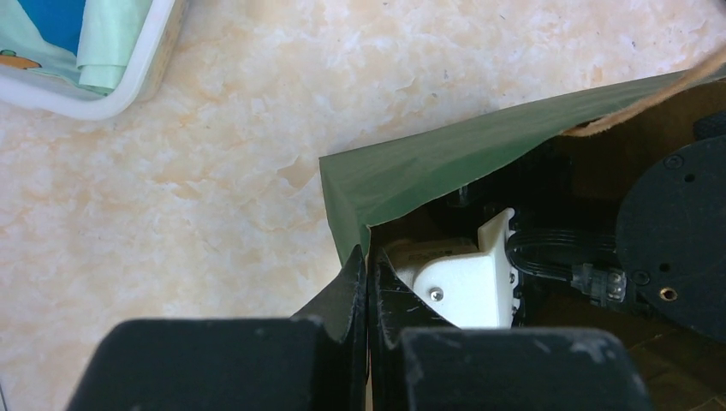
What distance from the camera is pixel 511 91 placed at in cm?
40.4

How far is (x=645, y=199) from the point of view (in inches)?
4.58

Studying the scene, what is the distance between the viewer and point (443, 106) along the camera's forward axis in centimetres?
39.6

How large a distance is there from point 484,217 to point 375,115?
0.773ft

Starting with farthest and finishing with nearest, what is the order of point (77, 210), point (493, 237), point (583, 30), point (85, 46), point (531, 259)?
point (583, 30)
point (77, 210)
point (85, 46)
point (531, 259)
point (493, 237)

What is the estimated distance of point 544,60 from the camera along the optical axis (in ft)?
1.335

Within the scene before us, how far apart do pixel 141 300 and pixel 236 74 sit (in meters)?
0.247

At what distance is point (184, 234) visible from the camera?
373 mm

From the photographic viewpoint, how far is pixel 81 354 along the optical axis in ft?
1.197

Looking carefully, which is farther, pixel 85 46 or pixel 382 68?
pixel 382 68

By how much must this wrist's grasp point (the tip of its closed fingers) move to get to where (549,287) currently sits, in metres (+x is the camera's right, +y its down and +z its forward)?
(0.098, 0.025, 0.051)

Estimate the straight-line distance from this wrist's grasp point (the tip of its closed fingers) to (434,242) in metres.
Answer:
0.039

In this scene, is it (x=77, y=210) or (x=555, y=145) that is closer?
(x=555, y=145)

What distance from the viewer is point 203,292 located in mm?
375

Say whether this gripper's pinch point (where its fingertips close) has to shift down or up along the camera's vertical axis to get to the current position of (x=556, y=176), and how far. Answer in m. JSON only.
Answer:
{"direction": "up", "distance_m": 0.035}

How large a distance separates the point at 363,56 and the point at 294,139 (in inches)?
4.43

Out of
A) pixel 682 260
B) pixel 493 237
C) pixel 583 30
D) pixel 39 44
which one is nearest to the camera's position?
pixel 682 260

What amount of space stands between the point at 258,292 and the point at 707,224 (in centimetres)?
35.7

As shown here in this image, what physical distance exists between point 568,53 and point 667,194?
36.5 centimetres

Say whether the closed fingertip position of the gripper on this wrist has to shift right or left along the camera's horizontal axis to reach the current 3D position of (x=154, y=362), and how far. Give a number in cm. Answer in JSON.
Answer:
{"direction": "left", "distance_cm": 1.8}

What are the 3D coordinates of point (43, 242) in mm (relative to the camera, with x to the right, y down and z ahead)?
(-320, 36, 360)

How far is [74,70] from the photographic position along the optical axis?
1.070 feet

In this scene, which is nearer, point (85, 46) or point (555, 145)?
point (555, 145)

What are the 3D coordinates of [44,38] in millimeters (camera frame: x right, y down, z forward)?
(-280, -144, 315)

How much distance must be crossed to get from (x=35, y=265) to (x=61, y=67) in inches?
7.57

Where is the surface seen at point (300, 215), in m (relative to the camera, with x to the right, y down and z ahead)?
(-0.070, 0.010, 0.384)

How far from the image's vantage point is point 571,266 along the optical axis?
7.11 inches
